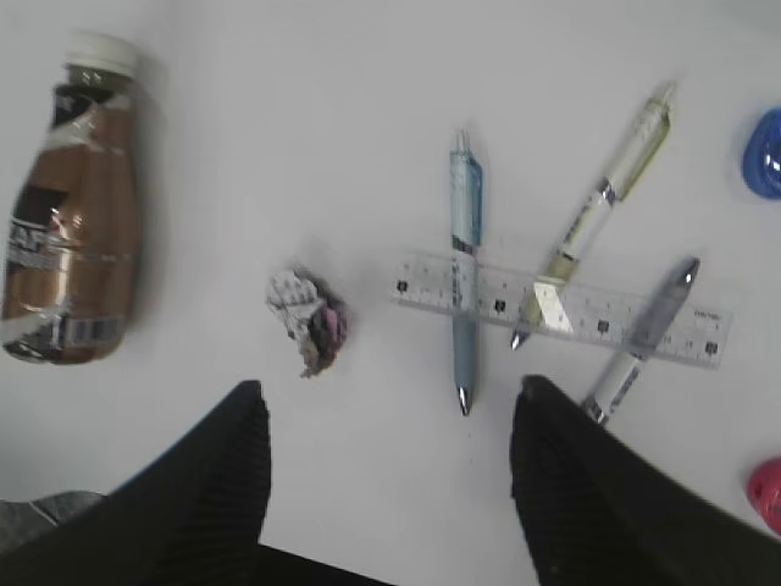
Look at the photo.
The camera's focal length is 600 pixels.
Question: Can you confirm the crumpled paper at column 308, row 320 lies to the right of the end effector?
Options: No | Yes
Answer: No

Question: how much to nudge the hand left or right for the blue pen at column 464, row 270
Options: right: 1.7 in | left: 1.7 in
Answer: right: 1.7 in

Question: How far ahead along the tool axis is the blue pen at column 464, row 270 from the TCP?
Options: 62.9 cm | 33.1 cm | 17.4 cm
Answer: 17.4 cm

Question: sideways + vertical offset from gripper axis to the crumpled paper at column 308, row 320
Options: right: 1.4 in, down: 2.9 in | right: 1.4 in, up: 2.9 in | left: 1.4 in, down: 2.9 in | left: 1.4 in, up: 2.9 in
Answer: left: 1.4 in, down: 2.9 in

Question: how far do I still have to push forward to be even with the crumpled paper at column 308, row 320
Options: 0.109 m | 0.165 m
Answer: 0.165 m

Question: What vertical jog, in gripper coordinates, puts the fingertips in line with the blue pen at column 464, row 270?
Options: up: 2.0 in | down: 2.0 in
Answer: down: 2.0 in

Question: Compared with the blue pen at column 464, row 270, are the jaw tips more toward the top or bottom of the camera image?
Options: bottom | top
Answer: bottom

